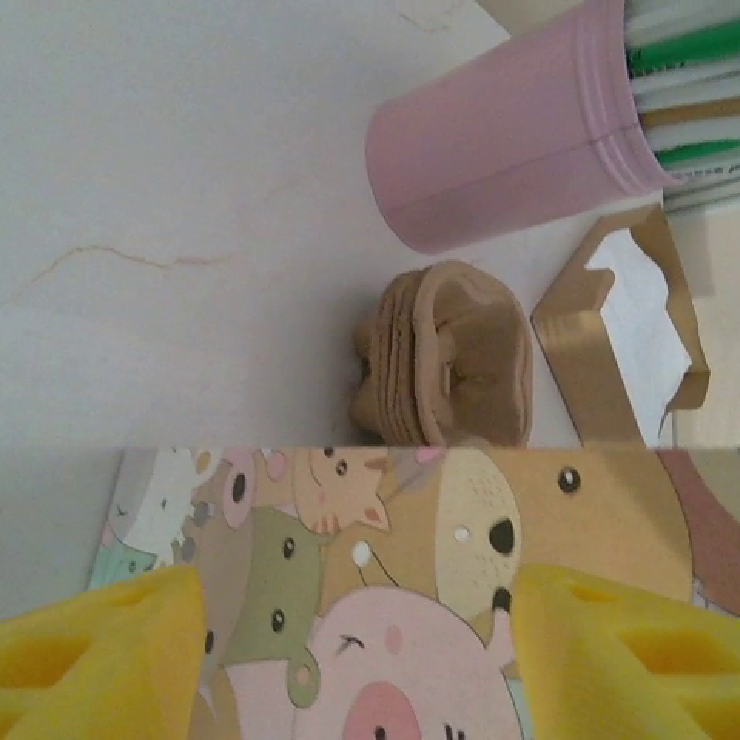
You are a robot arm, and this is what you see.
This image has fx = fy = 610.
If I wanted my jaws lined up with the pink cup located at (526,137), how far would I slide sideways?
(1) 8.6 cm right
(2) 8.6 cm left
1
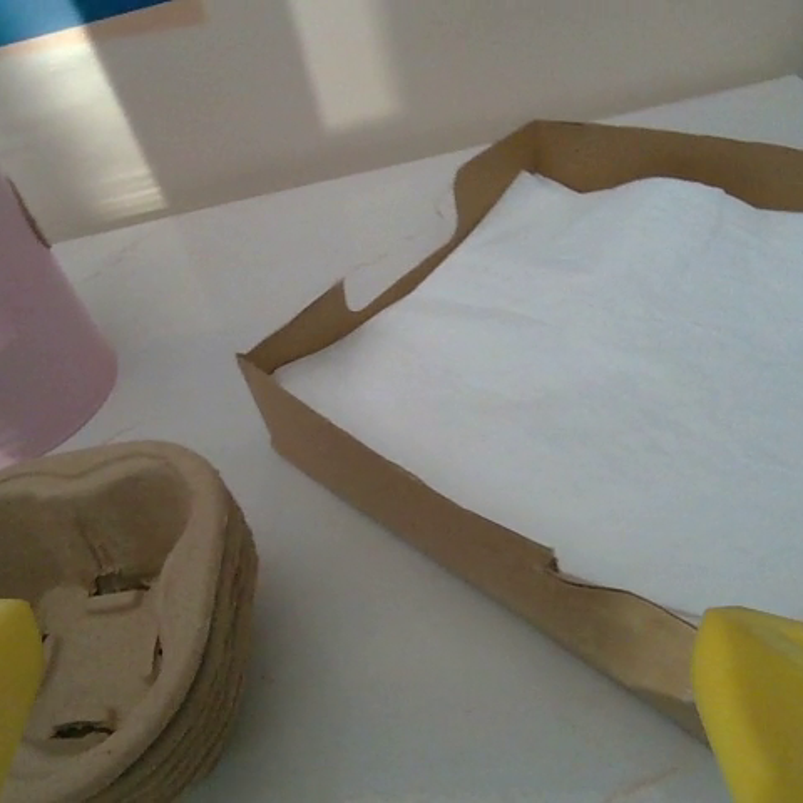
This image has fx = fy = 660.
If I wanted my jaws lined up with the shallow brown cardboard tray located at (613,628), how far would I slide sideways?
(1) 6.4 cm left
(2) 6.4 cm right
2
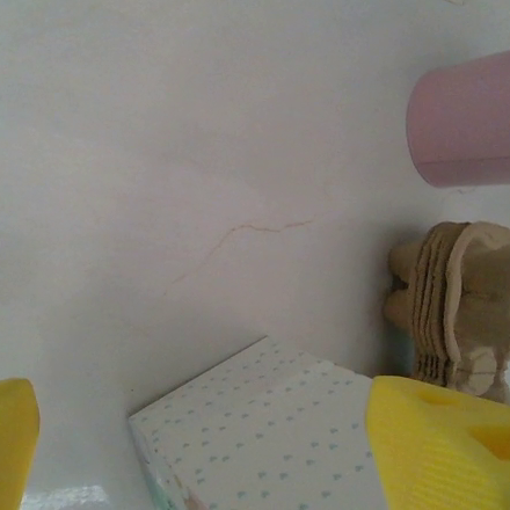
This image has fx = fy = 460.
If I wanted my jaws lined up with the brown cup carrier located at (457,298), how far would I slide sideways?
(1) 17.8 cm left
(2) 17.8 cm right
2
